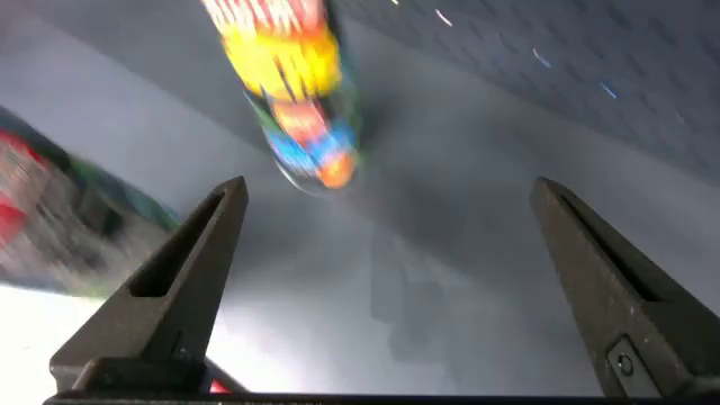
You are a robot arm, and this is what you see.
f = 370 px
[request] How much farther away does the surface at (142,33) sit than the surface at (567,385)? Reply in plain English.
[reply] The surface at (142,33) is farther by 4.9 inches.
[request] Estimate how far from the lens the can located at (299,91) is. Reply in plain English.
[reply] The camera is 6.5 inches from the can located at (299,91).
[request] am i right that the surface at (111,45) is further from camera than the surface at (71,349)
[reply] yes
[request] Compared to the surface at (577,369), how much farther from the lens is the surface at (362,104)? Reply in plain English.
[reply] 3.1 inches behind.
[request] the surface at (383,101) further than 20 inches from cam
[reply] no
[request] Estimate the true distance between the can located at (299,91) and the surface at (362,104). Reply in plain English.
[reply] 5.4 inches or so.
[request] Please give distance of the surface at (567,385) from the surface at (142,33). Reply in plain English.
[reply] The distance is about 17.1 inches.
